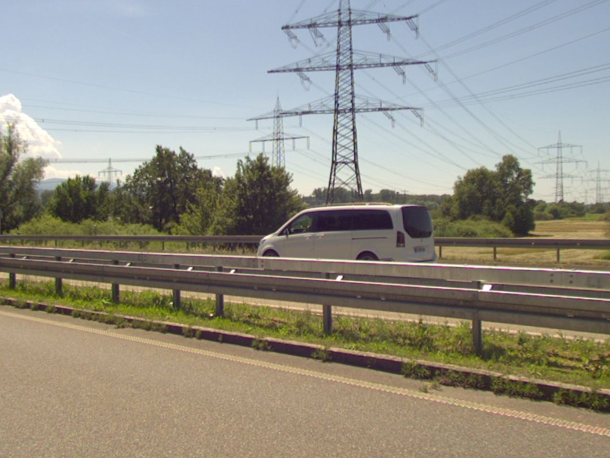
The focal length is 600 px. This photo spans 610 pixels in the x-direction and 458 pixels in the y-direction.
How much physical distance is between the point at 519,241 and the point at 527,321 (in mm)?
8322

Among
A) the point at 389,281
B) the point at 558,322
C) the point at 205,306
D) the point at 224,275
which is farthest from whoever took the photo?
the point at 205,306

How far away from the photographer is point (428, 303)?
6631 mm

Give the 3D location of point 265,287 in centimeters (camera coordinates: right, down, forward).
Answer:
(-54, 76, 809)

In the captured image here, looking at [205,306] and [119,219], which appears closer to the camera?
[205,306]

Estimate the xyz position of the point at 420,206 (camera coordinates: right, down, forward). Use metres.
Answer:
(2.69, -0.52, 14.32)

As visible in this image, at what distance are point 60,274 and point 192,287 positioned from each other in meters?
3.76

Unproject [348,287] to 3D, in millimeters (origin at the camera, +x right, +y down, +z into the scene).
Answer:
(507, 668, 7185)

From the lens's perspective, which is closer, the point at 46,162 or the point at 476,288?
the point at 476,288

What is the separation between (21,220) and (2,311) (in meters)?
69.0

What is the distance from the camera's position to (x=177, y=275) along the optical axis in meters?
9.06

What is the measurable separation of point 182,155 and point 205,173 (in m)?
3.50

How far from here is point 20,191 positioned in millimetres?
73254

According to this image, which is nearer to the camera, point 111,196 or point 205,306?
point 205,306

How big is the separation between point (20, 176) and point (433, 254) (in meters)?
70.0

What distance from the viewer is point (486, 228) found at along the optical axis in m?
13.2

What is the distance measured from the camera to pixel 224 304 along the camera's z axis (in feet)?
33.1

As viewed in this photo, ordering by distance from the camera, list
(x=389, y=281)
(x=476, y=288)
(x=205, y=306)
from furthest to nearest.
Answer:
(x=205, y=306) > (x=389, y=281) > (x=476, y=288)

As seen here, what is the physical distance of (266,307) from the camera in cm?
983

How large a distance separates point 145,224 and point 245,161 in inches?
1241

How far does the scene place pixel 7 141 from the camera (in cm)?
7333

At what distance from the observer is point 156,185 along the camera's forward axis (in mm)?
70345

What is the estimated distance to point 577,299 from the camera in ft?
18.6
